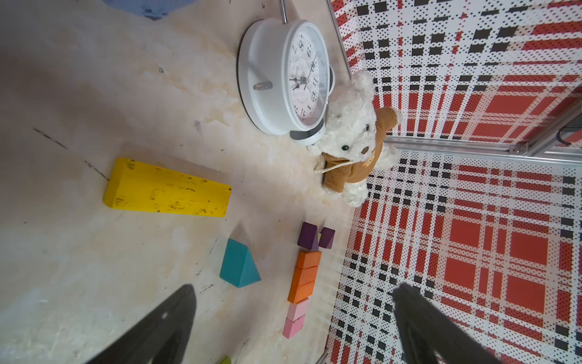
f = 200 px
- Determine whether the alarm clock at (283,70) is within 30 cm of the end-effector fingertips. (Y/N)
= Y
- Along the gripper's pointing direction, how far is the fingertip plane from the orange bar at (304,276)? Answer in centimetres. Leave out the unit.
= 21.1
- Check whether the orange bar at (304,276) lies right of the TCP. (Y/N)
= Y
- Can you tell me the distance from the gripper's fingers to the teddy bear at (352,147)? Answer in centimetres. Leave out the unit.
= 27.4
